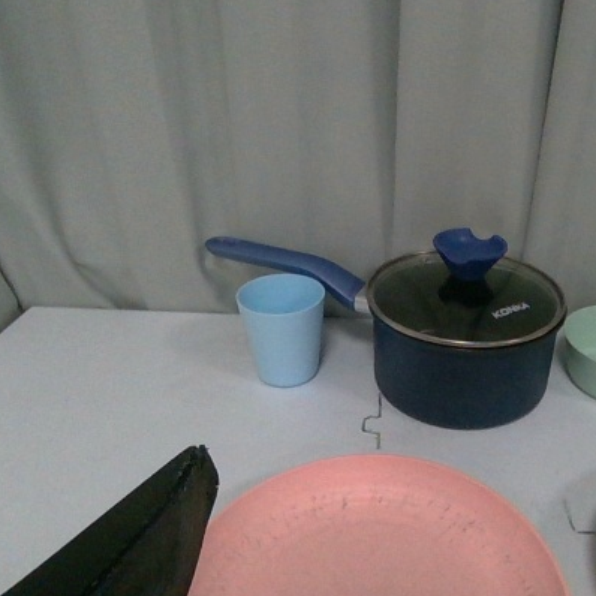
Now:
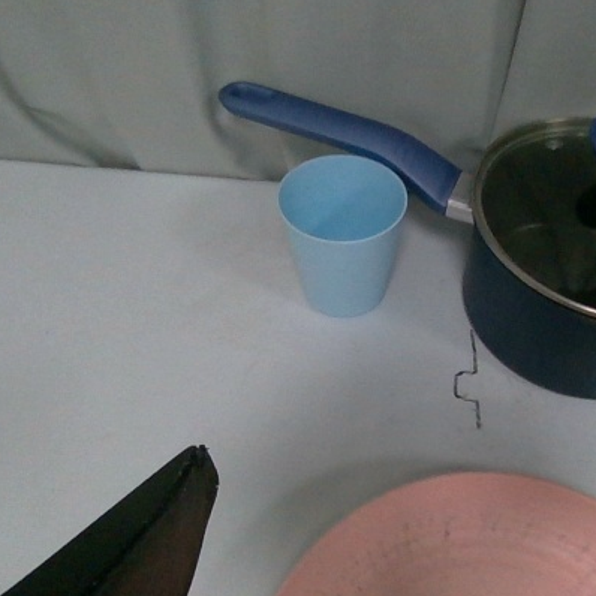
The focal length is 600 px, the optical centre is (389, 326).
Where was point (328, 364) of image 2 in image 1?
[271, 416]
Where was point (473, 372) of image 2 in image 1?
[378, 416]
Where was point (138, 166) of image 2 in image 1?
[146, 307]
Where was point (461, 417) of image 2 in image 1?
[366, 442]
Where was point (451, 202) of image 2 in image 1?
[357, 299]
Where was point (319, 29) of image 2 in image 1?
[269, 197]
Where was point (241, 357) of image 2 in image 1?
[207, 413]
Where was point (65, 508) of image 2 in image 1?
[63, 502]
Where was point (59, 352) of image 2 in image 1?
[73, 413]
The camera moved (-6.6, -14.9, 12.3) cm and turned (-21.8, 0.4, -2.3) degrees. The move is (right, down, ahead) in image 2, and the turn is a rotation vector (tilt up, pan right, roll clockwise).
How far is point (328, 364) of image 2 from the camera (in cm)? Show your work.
In image 1: (271, 416)
Lens distortion: small
Corrected for the turn = (271, 416) rotated by (21.8, -0.4, 2.3) degrees = (266, 179)
Parallax in y = 179 - 364 = -185 px
Pixels from centre = 179 - 326 = -147 px
Depth = (focal length * move down - pixels from centre * move ahead) / parallax = (600 * (-14.9) - (-147) * 12.3) / (-185) = (-8940 - (-1808.1)) / (-185) = -7131.9 / (-185) = 38.6 cm
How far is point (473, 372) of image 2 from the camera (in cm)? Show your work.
In image 1: (378, 416)
Lens distortion: small
Corrected for the turn = (378, 416) rotated by (21.8, -0.4, 2.3) degrees = (375, 184)
Parallax in y = 184 - 372 = -188 px
Pixels from centre = 184 - 326 = -142 px
Depth = (focal length * move down - pixels from centre * move ahead) / parallax = (600 * (-14.9) - (-142) * 12.3) / (-188) = (-8940 - (-1746.6)) / (-188) = -7193.4 / (-188) = 38.3 cm
